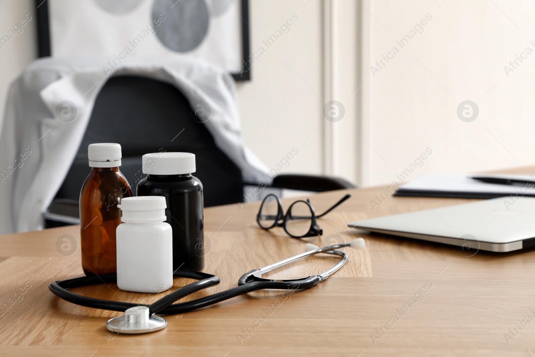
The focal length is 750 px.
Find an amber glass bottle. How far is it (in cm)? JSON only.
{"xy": [102, 209], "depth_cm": 85.1}
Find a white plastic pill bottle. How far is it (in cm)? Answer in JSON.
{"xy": [144, 246], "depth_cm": 78.9}
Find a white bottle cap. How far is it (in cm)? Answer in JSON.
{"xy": [168, 163], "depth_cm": 84.0}
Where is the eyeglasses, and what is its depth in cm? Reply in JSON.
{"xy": [293, 216], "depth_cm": 127.1}
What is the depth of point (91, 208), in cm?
85.2
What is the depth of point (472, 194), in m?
1.44
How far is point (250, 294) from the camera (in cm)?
80.6
